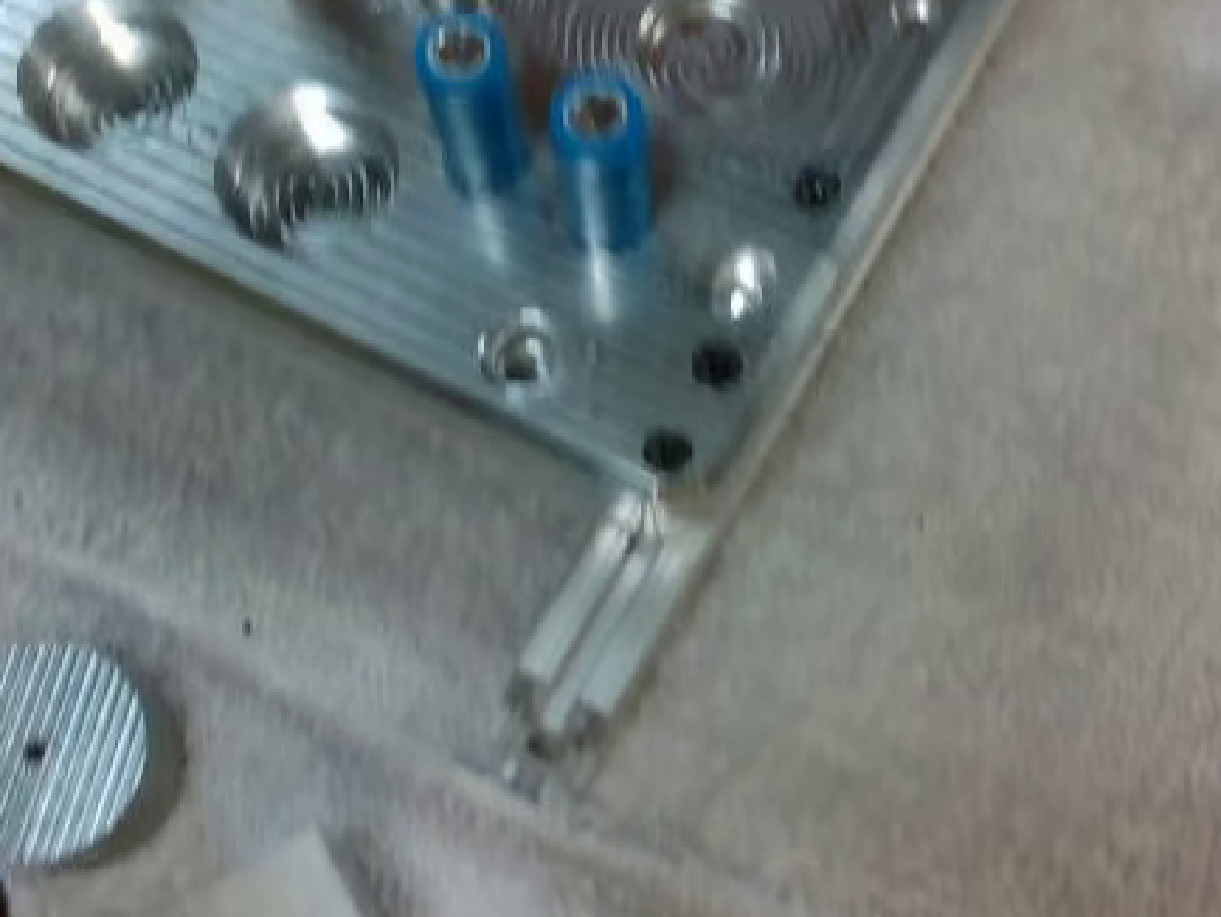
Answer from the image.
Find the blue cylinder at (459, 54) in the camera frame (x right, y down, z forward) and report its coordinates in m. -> (-0.022, -0.085, 0.336)
